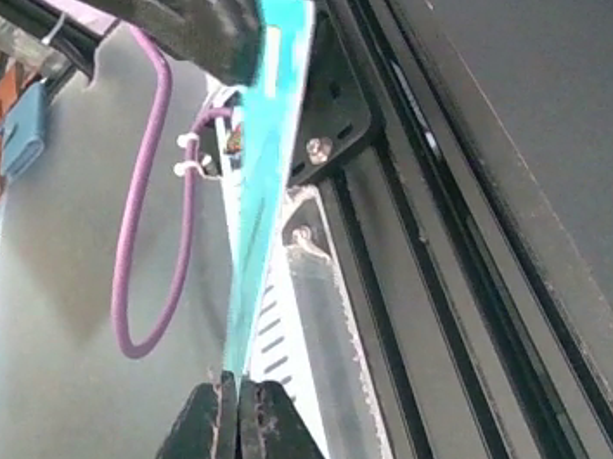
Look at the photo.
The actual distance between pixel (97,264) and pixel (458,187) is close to 312 millimeters.
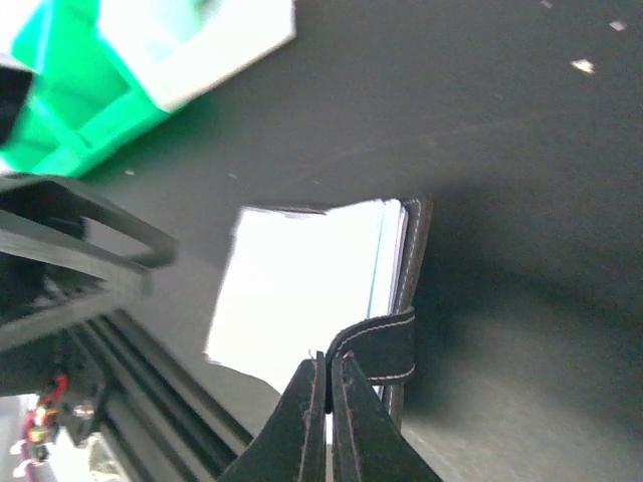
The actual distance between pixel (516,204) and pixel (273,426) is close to 144 millimeters.
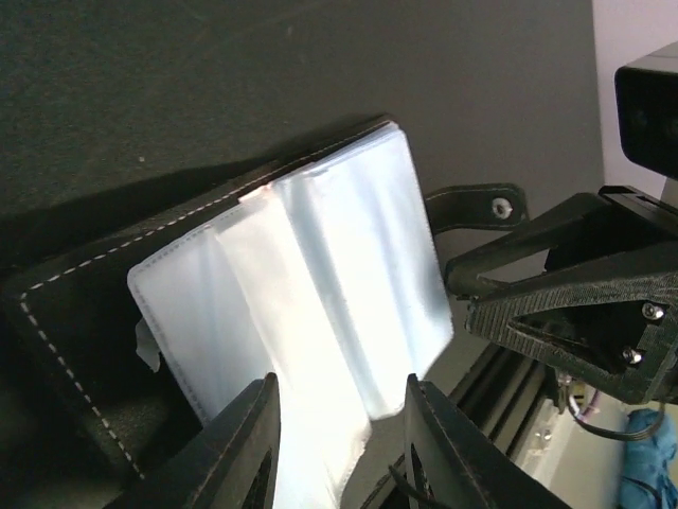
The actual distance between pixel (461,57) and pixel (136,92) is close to 194 millimeters.
